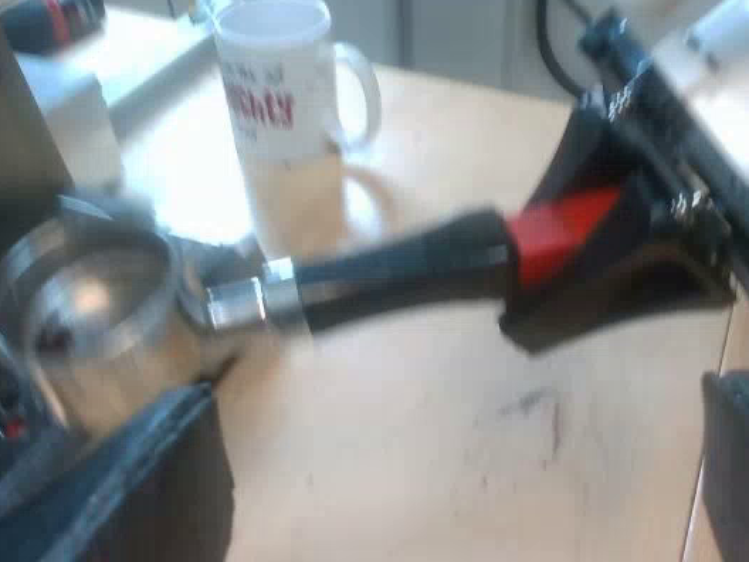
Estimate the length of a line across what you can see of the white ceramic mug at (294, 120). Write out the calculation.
Real size ≈ 11.2 cm
Edge pixels: (233, 132), (379, 104)
Size in the image = sqrt((379 - 233)^2 + (132 - 104)^2) = 149 px
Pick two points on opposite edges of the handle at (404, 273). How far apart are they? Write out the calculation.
Real size ≈ 7.0 cm
Edge pixels: (299, 297), (514, 249)
Size in the image = sqrt((514 - 299)^2 + (297 - 249)^2) = 220 px
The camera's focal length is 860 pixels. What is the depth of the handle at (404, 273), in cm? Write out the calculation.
Distance from the camera = focal length * real size / size in the image = 860 * 7.0 / 220 = 27.4 cm
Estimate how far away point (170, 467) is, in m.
0.10
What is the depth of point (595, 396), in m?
0.47
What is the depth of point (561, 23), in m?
1.43
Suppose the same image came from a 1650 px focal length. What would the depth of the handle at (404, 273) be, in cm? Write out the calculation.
Distance from the camera = focal length * real size / size in the image = 1650 * 7.0 / 220 = 52.5 cm
